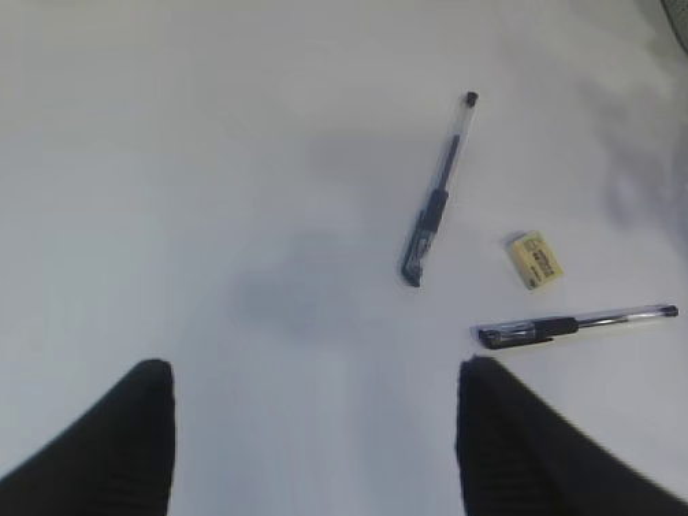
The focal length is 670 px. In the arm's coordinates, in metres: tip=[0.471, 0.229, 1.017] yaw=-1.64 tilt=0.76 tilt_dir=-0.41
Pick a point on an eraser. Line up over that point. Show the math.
Eraser: at (531, 255)
Spot straight below the gripper: (165, 445)
Error right in the image ≈ 0.220 m
Error up in the image ≈ 0.119 m
Image right, in the arm's axes = (cos(yaw), sin(yaw)) = (cos(-1.64), sin(-1.64)) = (-0.069, -0.998)
Image up, in the arm's axes = (-sin(yaw), cos(yaw)) = (0.998, -0.069)
Move = error right × image right + error up × image up = 0.220 × (-0.069, -0.998) + 0.119 × (0.998, -0.069) = (0.104, -0.228) m
New position = tip + move = (0.471, 0.229) + (0.104, -0.228) = (0.575, 0.001) m
Length of the move = √(0.104² + (-0.228)²) = 0.251 m
Lined up before moving (within 0.02 m)? 0.251 ≥ 0.02, so no
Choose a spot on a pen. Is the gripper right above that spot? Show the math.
Pen: at (521, 333)
Spot straight below the gripper: (165, 445)
Error right in the image ≈ 0.210 m
Error up in the image ≈ 0.068 m
Image right, in the arm's axes = (cos(yaw), sin(yaw)) = (cos(-1.64), sin(-1.64)) = (-0.069, -0.998)
Image up, in the arm's axes = (-sin(yaw), cos(yaw)) = (0.998, -0.069)
Move = error right × image right + error up × image up = 0.210 × (-0.069, -0.998) + 0.068 × (0.998, -0.069) = (0.053, -0.214) m
New position = tip + move = (0.471, 0.229) + (0.053, -0.214) = (0.524, 0.015) m
Length of the move = √(0.053² + (-0.214)²) = 0.220 m
Lined up (within 0.02 m)? 0.220 ≥ 0.02, so no
